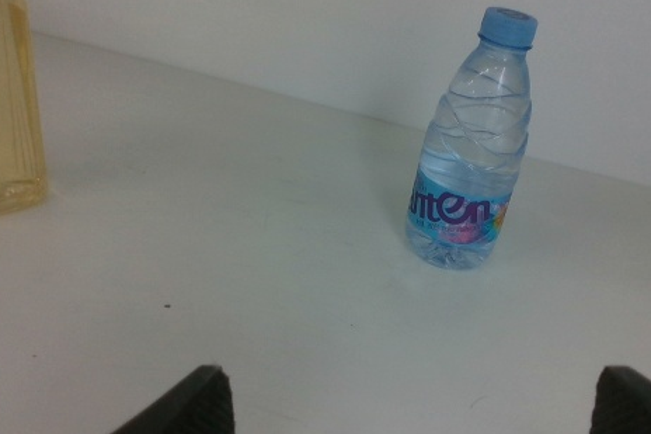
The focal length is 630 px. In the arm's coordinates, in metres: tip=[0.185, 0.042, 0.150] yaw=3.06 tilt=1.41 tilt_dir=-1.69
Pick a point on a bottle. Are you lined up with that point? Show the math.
Bottle: at (474, 142)
Going straight down, the gripper lands: below the image
Offset right in the image ≈ 0.057 m
Offset up in the image ≈ 0.271 m
Image right, in the arm's axes = (cos(yaw), sin(yaw)) = (cos(3.06), sin(3.06)) = (-0.997, 0.082)
Image up, in the arm's axes = (-sin(yaw), cos(yaw)) = (-0.082, -0.997)
Move = offset right · image right + offset up · image up = 0.057 · (-0.997, 0.082) + 0.271 · (-0.082, -0.997) = (-0.079, -0.266) m
Target = tip + move = (0.185, 0.042) + (-0.079, -0.266) = (0.106, -0.224) m
Distance to move = √((-0.079)² + (-0.266)²) = 0.277 m
Lined up (within 0.02 m)? 0.277 ≥ 0.02, so no
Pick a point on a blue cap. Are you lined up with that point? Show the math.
Blue cap: at (509, 25)
Going straight down, the gripper lands: below the image
Offset right in the image ≈ 0.062 m
Offset up in the image ≈ 0.278 m
Image right, in the arm's axes = (cos(yaw), sin(yaw)) = (cos(3.06), sin(3.06)) = (-0.997, 0.082)
Image up, in the arm's axes = (-sin(yaw), cos(yaw)) = (-0.082, -0.997)
Move = offset right · image right + offset up · image up = 0.062 · (-0.997, 0.082) + 0.278 · (-0.082, -0.997) = (-0.085, -0.272) m
Target = tip + move = (0.185, 0.042) + (-0.085, -0.272) = (0.100, -0.230) m
Distance to move = √((-0.085)² + (-0.272)²) = 0.285 m
Lined up (within 0.02 m)? 0.285 ≥ 0.02, so no
